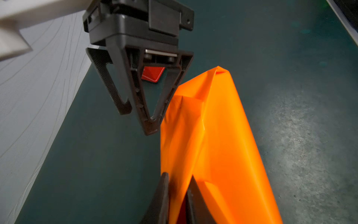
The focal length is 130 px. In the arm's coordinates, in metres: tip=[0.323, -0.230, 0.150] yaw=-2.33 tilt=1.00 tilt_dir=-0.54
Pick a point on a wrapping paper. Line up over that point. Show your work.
Wrapping paper: pixel (223, 145)
Spot straight below the gripper: (177, 180)
Gap right in the image ≈ 0.037 m
Gap up in the image ≈ 0.024 m
Image right, in the arm's axes = (cos(yaw), sin(yaw)) = (cos(-2.33), sin(-2.33)) = (-0.688, -0.725)
Image up, in the arm's axes = (-sin(yaw), cos(yaw)) = (0.725, -0.688)
Move = gap right × image right + gap up × image up = 0.037 × (-0.688, -0.725) + 0.024 × (0.725, -0.688) = (-0.008, -0.043) m
Goal = tip + move = (0.323, -0.230) + (-0.008, -0.043) = (0.315, -0.273) m
Length of the move = √((-0.008)² + (-0.043)²) = 0.044 m
Lined up before the move (within 0.02 m)? 0.044 ≥ 0.02, so no
